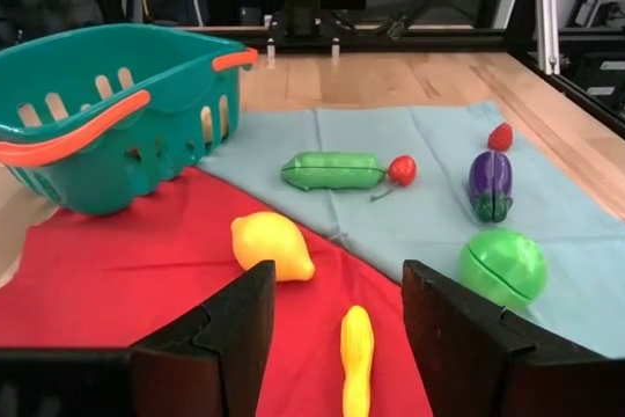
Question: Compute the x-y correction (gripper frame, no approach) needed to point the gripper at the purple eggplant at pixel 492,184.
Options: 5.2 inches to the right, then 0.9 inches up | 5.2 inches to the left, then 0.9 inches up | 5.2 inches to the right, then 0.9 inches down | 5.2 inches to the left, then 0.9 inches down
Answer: 5.2 inches to the right, then 0.9 inches down

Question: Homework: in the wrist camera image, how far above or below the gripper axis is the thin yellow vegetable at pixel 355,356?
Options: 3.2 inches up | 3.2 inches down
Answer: 3.2 inches down

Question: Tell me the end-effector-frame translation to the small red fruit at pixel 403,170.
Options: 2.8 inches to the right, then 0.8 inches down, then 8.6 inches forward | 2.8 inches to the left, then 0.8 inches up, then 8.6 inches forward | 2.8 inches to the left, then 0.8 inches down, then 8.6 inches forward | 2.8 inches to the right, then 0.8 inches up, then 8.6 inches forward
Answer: 2.8 inches to the right, then 0.8 inches down, then 8.6 inches forward

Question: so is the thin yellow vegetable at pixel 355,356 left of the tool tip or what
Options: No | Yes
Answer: No

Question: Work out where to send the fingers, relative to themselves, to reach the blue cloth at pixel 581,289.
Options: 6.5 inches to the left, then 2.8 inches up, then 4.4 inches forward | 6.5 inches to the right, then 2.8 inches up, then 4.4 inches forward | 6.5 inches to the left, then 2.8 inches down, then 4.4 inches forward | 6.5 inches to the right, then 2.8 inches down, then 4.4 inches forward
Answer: 6.5 inches to the right, then 2.8 inches down, then 4.4 inches forward

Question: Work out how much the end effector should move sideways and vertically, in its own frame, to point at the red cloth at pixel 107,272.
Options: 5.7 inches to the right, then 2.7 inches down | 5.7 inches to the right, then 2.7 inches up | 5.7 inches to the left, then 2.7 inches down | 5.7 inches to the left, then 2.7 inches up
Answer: 5.7 inches to the left, then 2.7 inches down

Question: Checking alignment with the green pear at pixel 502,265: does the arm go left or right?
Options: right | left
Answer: right

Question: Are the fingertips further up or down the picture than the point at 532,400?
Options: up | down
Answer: up

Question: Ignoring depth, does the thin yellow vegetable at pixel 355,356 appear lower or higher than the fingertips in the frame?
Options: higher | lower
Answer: lower

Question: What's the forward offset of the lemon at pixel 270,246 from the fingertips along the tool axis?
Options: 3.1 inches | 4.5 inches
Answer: 4.5 inches

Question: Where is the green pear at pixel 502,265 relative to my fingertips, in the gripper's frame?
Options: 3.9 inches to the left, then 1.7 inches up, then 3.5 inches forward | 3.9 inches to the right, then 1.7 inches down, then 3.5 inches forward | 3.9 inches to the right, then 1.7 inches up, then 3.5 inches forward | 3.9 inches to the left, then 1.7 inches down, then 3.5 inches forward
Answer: 3.9 inches to the right, then 1.7 inches down, then 3.5 inches forward

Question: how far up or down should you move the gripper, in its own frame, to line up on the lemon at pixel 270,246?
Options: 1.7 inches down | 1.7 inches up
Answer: 1.7 inches down

